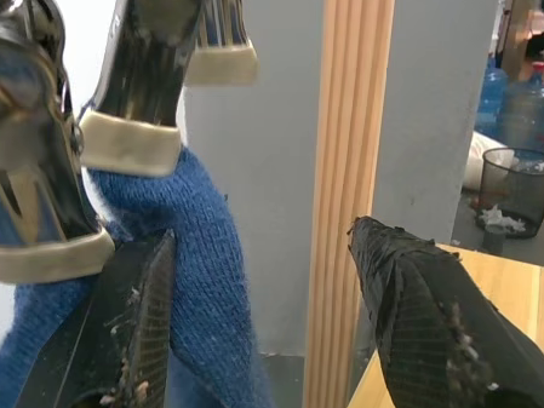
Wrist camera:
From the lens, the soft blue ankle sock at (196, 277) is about 9.4cm away.
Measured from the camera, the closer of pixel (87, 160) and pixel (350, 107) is pixel (87, 160).
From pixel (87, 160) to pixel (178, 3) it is 3.5cm.
